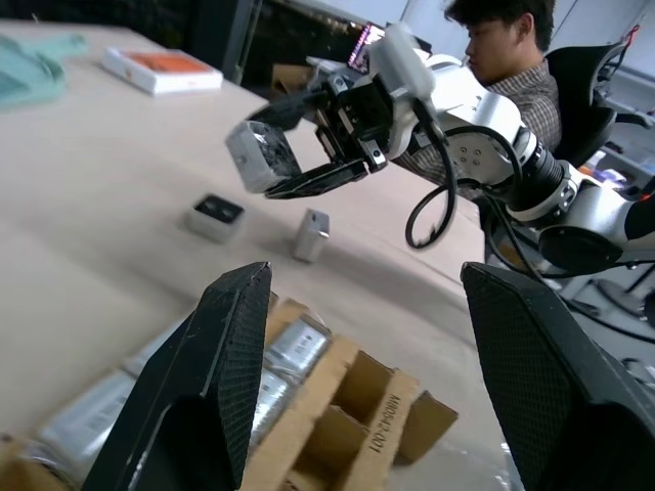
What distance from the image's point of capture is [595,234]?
13.66 inches

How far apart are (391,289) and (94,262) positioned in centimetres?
26.3

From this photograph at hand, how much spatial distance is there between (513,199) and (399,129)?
147 mm

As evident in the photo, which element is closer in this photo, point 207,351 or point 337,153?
point 207,351

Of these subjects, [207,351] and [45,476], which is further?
[45,476]

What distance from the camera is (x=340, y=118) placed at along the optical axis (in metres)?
0.291

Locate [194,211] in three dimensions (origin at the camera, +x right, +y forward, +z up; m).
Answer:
(-0.117, 0.357, 0.033)

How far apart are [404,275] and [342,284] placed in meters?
0.090

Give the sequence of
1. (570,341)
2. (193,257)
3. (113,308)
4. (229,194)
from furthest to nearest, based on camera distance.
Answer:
(229,194) → (193,257) → (113,308) → (570,341)

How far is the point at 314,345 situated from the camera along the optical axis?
0.240 metres

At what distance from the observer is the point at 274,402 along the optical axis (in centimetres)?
20.0

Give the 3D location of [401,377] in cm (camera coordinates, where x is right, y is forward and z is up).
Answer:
(4.7, 25.8, -8.3)

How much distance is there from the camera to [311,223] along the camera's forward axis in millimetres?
376

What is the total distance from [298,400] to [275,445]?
2.9cm

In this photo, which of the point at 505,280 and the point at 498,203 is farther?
the point at 498,203

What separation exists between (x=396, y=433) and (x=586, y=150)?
899 mm

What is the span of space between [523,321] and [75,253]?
0.308 meters

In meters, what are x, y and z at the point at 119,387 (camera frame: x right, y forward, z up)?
(-0.091, 0.176, -0.061)

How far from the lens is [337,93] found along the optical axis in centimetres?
28.2

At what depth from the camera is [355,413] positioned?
0.262m

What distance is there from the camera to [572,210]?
1.171 ft

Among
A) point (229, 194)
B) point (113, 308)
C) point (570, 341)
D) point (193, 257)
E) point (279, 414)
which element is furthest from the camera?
point (229, 194)

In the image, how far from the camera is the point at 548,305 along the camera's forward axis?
0.072 m
